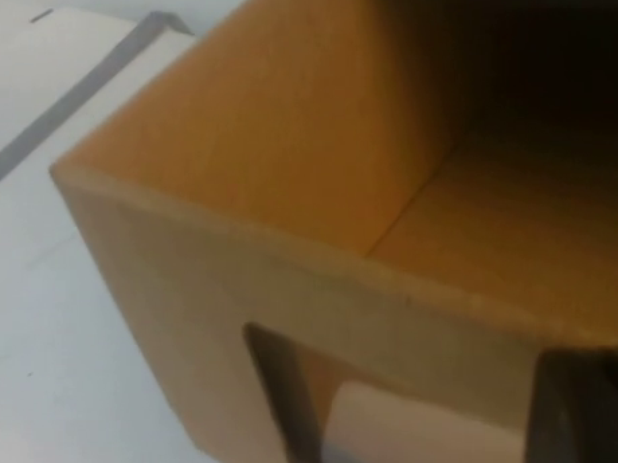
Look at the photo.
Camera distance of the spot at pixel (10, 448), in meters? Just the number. 0.45
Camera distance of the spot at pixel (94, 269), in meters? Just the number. 0.57
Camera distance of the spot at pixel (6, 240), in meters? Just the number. 0.61
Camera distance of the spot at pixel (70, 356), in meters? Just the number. 0.51
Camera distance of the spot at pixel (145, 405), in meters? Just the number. 0.47
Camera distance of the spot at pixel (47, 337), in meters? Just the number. 0.52
